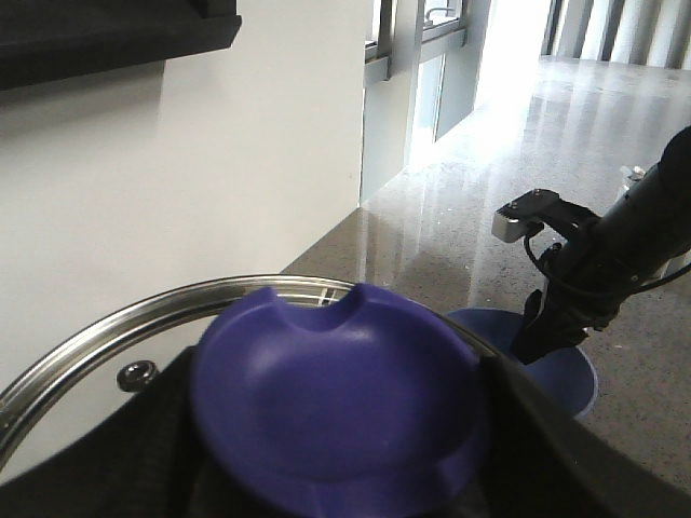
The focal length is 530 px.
pixel (227, 89) or pixel (557, 73) nearer to camera
Tell me briefly. -> Of the two, pixel (227, 89) and pixel (557, 73), the one nearest the camera is pixel (227, 89).
pixel (381, 441) or pixel (66, 190) nearer to camera
Tell me briefly. -> Of the two, pixel (381, 441) and pixel (66, 190), the one nearest the camera is pixel (381, 441).
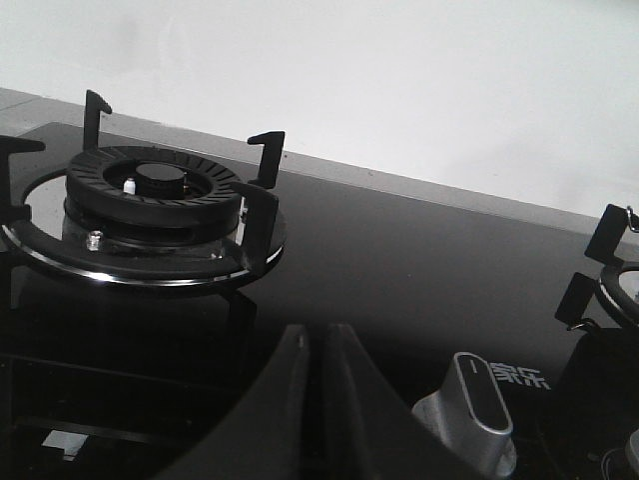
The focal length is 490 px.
pixel (371, 420) or pixel (174, 31) nearer to camera
Tell me briefly. -> Of the two, pixel (371, 420) and pixel (174, 31), the one nearest the camera is pixel (371, 420).
pixel (293, 371) or pixel (544, 185) nearer to camera
Tell me briefly. -> Of the two, pixel (293, 371) and pixel (544, 185), the one nearest the camera is pixel (293, 371).
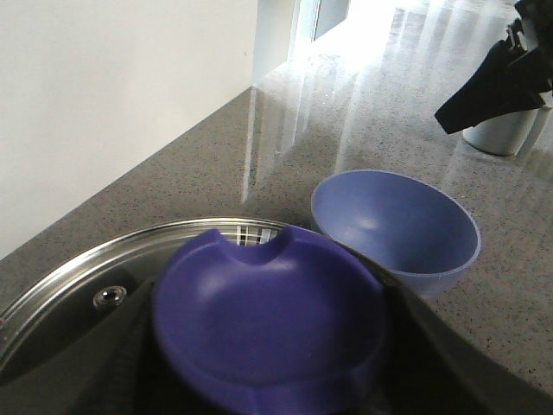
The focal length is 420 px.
pixel (415, 296) or pixel (16, 64) nearer to camera
Tell me briefly. -> Of the two, pixel (415, 296) and pixel (16, 64), the one nearest the camera is pixel (415, 296).
pixel (164, 347) or pixel (513, 205) nearer to camera
Tell me briefly. -> Of the two, pixel (164, 347) and pixel (513, 205), the one nearest the camera is pixel (164, 347).
